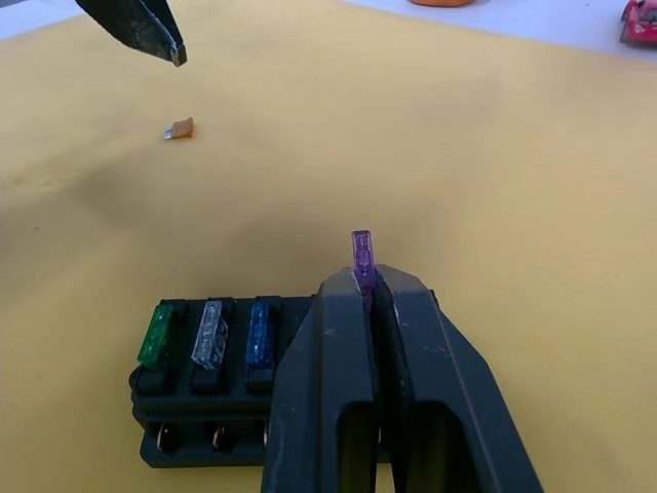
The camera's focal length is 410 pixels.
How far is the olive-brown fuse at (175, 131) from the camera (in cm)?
25.6
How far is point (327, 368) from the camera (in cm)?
6.1
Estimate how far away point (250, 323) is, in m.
0.131
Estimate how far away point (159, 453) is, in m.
0.128
